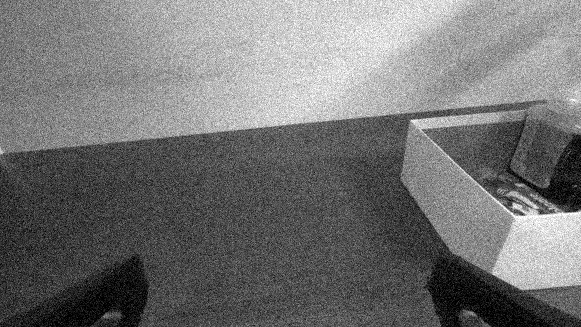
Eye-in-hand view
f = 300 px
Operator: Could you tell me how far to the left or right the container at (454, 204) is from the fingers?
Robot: 164 millimeters to the right.
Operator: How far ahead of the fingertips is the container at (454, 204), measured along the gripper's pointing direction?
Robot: 177 millimeters.
